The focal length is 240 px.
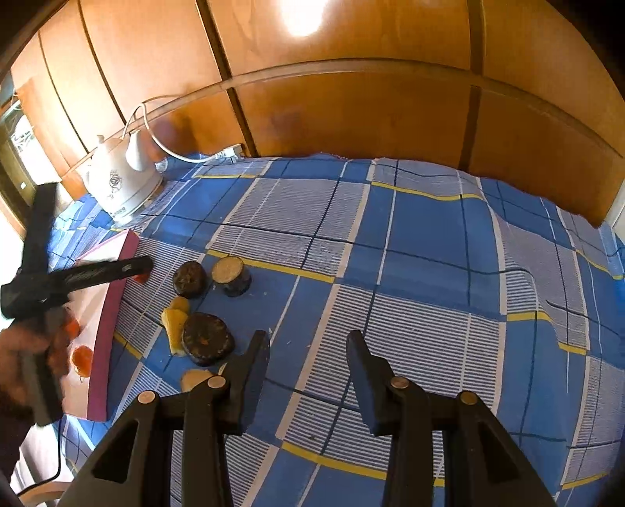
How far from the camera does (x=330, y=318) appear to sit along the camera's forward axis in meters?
0.207

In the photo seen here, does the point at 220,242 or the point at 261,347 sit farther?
the point at 220,242

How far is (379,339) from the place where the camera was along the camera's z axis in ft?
0.618

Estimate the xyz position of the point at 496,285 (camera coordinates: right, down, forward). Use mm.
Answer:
(187, 13, 184)

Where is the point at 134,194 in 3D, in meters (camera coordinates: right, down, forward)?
(-0.336, -0.151, 0.360)

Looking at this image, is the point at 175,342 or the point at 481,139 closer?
the point at 175,342

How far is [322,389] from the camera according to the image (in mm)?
173

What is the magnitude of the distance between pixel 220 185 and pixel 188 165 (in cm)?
17.7

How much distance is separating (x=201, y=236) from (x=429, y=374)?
0.307 m

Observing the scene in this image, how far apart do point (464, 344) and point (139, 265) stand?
0.311 metres

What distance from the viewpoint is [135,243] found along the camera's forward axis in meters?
0.314

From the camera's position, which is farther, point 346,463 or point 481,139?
point 481,139

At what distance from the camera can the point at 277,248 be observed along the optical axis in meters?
0.264

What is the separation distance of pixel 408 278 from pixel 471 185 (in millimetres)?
185

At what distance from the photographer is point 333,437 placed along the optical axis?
0.148 metres

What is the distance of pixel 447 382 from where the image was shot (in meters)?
0.154

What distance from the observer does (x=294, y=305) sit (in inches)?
8.71
